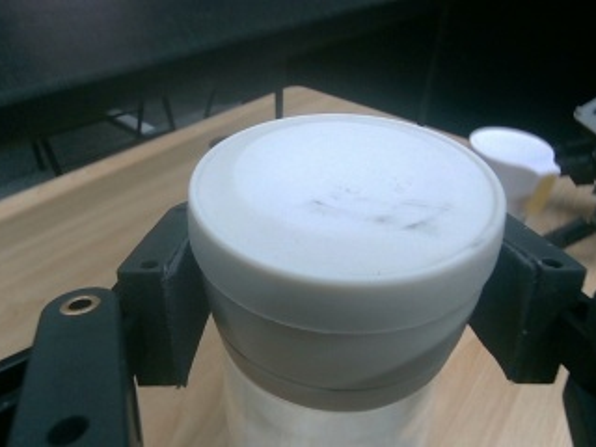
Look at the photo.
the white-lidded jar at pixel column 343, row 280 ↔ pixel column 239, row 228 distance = 21 mm.
